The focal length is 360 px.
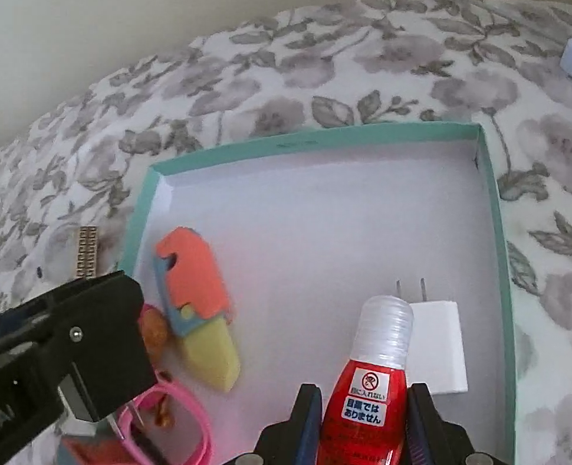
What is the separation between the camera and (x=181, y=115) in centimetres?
33.5

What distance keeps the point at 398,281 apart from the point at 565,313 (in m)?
0.096

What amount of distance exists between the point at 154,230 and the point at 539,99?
0.306 m

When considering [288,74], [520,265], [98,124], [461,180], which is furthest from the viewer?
[98,124]

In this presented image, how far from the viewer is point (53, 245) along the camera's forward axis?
333 mm

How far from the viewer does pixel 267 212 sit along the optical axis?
236 mm

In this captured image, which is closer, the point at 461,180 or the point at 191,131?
the point at 461,180

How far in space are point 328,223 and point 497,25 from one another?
27.2cm

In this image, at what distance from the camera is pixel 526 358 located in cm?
14.6

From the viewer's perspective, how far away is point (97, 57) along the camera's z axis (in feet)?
1.593

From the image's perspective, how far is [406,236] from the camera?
0.645 feet

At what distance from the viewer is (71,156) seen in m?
0.405

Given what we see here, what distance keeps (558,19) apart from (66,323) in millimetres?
460

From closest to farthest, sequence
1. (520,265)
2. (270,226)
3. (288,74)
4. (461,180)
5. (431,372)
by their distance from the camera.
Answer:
(431,372) → (520,265) → (461,180) → (270,226) → (288,74)

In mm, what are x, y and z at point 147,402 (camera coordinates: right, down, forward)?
(-87, 95, 188)

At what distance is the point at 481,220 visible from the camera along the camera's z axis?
185 mm

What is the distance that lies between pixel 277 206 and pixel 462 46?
0.217m

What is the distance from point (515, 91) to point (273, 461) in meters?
0.287

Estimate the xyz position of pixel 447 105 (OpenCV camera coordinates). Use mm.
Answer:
(112, -98, 237)

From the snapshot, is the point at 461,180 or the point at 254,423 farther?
the point at 461,180

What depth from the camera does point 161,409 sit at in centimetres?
19.5

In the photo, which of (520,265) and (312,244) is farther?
(312,244)

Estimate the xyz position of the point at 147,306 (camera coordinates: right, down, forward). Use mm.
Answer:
(-86, 41, 208)
